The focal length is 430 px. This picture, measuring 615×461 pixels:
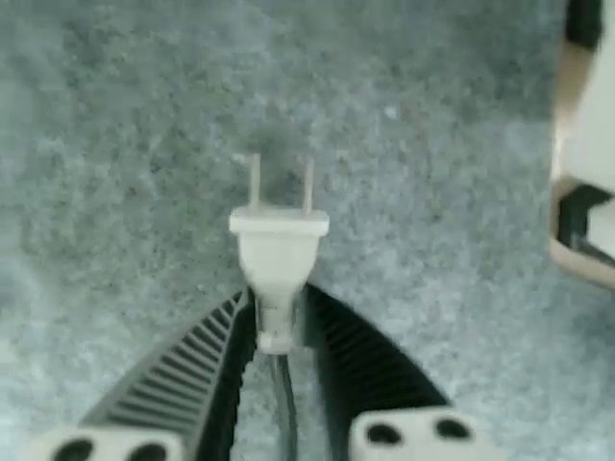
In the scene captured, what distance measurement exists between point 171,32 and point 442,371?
0.420 feet

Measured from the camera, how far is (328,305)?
0.376ft

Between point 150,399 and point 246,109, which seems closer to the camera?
point 150,399

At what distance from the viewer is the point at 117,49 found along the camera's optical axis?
0.11 metres

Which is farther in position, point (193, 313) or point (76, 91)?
point (193, 313)

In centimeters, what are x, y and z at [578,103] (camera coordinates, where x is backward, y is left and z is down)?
(-11.1, -7.0, -3.3)

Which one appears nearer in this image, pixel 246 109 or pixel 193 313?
pixel 246 109

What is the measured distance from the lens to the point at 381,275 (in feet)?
0.43

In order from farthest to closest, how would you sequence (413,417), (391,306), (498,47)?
(391,306)
(498,47)
(413,417)

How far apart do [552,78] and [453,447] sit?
92 millimetres

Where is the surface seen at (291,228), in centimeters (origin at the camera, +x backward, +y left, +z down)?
(-10.9, 0.3, -0.1)

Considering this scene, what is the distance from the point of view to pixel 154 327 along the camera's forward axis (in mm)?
139

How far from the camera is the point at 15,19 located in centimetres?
10.8

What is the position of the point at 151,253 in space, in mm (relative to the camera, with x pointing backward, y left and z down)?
(-130, 46, 7)

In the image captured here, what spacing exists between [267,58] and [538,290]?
0.10m

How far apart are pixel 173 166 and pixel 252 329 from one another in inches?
1.96

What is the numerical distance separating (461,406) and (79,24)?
0.527 ft

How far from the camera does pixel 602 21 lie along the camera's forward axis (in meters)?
0.10

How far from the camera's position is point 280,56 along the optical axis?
0.360 feet

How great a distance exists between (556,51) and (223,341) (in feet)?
0.35

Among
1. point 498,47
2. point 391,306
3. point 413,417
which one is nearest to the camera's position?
point 413,417

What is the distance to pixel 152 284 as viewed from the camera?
13.4 cm

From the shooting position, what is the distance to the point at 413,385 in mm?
88
